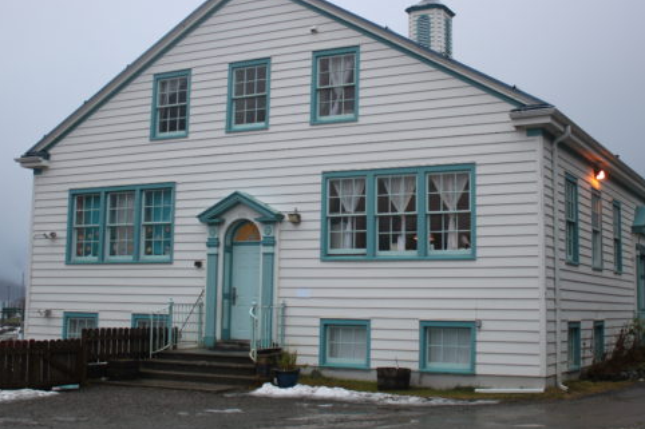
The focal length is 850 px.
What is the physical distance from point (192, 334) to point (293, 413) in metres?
6.65

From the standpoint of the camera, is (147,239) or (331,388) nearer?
(331,388)

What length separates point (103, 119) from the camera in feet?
69.3

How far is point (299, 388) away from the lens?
15532 mm

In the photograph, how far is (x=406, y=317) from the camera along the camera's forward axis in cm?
1645

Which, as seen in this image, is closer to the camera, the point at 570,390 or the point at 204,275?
the point at 570,390

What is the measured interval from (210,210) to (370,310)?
14.4ft

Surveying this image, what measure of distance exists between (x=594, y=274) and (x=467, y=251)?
4333 millimetres

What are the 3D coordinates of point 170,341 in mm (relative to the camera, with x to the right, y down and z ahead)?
(-3290, 2751, 18523)

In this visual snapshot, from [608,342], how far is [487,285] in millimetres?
5609

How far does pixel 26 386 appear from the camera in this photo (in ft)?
51.9

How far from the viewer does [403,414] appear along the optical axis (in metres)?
12.7

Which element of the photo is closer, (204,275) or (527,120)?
(527,120)

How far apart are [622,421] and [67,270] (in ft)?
47.1

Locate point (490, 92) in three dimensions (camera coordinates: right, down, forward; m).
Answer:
(3.19, -2.31, 15.97)

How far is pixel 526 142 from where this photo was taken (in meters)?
15.6

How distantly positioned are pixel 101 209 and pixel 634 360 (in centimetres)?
1324

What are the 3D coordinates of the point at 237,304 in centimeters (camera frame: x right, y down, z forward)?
(-186, 196, 1869)

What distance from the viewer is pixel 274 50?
738 inches

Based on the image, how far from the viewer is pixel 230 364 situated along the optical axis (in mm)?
16791

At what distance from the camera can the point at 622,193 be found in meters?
22.4
